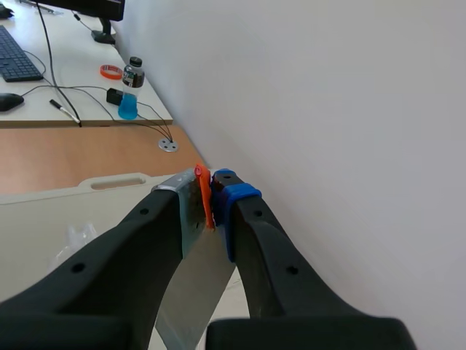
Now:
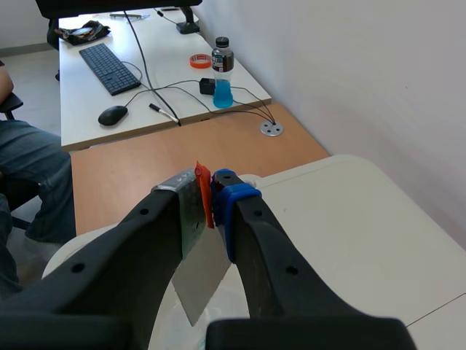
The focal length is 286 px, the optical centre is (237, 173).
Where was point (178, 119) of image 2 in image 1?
[79, 120]
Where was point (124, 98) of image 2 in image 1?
[22, 88]
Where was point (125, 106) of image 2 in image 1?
[21, 96]
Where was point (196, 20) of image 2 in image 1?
[113, 33]
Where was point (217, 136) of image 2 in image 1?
[116, 143]
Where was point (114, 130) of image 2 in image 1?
[5, 117]
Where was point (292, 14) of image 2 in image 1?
[199, 56]
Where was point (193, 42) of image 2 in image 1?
[106, 53]
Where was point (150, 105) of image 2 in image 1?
[51, 101]
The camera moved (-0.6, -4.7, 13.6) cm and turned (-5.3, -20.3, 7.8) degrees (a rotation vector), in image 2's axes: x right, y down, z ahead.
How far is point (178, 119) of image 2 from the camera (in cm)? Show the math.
In image 1: (79, 120)
Lens distortion: small
With the camera's turn undone = (79, 120) rotated by (5.3, 20.3, -7.8) degrees = (185, 113)
Shift in x = 185 - 178 = 7 px, too small to triangulate
Depth by eye ≈ 91.1 cm
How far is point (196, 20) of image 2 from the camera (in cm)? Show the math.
In image 1: (113, 33)
Lens distortion: small
With the camera's turn undone = (113, 33) rotated by (5.3, 20.3, -7.8) degrees = (200, 25)
Shift in y = 25 - 20 = 5 px, too small to triangulate
Depth by eye ≈ 146.6 cm
